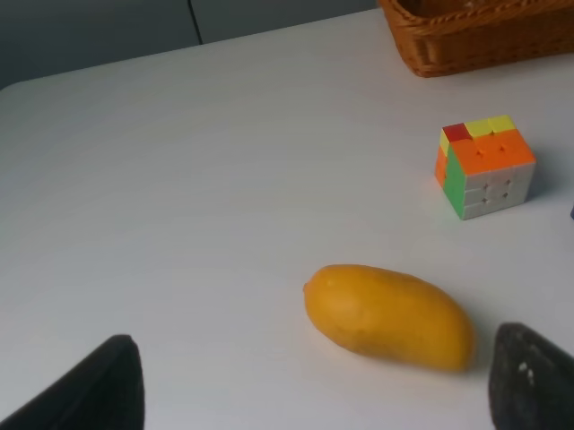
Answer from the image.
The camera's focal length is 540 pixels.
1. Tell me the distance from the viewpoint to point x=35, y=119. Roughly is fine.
About 59 centimeters
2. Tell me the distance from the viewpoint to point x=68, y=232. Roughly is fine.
About 48 centimeters
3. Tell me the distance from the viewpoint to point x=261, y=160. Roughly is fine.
About 51 centimeters
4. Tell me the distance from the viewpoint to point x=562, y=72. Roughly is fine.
About 55 centimeters
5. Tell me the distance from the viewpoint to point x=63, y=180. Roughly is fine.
About 52 centimeters
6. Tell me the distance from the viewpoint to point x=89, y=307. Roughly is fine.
About 43 centimeters
